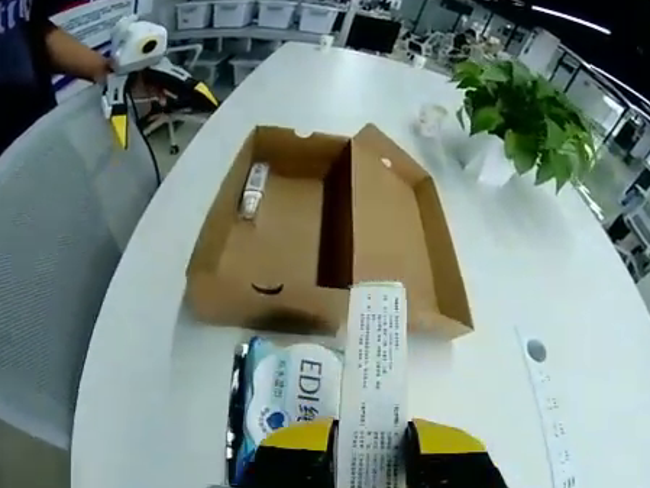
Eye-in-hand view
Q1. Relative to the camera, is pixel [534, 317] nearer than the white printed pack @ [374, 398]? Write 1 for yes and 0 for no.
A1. 0

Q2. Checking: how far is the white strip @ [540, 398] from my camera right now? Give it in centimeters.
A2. 29.7 cm.

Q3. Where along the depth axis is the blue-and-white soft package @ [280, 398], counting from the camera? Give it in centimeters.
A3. 21.0 cm.

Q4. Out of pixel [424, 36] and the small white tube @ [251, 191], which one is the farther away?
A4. Pixel [424, 36].

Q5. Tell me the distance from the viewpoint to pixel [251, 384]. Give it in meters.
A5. 0.221 m.

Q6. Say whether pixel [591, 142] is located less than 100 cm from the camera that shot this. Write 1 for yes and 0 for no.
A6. 1

